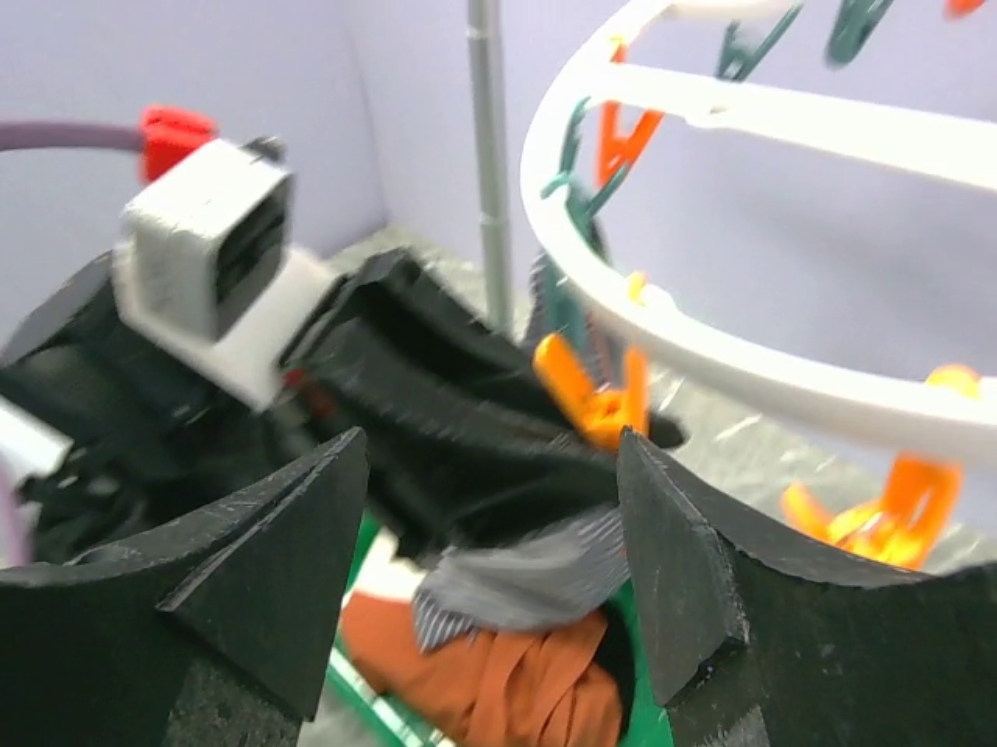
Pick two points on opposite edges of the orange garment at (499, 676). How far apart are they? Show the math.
Real span: about 19.5 cm
Edge pixels: (354, 665), (614, 686)
Apparent span = sqrt((614 - 354)^2 + (686 - 665)^2) = 261 px
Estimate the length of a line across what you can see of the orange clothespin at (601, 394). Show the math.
Real span: about 3.6 cm
Edge pixels: (543, 384), (646, 402)
Apparent span = sqrt((646 - 543)^2 + (402 - 384)^2) = 105 px
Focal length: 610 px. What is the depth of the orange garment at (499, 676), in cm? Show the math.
Distance from the camera = focal length * real span / apparent span = 610 * 19.5 / 261 = 45.6 cm
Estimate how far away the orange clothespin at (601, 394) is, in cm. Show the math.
Distance from the camera = focal length * real span / apparent span = 610 * 3.6 / 105 = 20.9 cm
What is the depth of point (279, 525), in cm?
9.5
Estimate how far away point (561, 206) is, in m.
0.211
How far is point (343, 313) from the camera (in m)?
0.199
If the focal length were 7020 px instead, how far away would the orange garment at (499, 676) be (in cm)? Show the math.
Distance from the camera = focal length * real span / apparent span = 7020 * 19.5 / 261 = 524.5 cm
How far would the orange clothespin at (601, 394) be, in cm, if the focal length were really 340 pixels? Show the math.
Distance from the camera = focal length * real span / apparent span = 340 * 3.6 / 105 = 11.7 cm
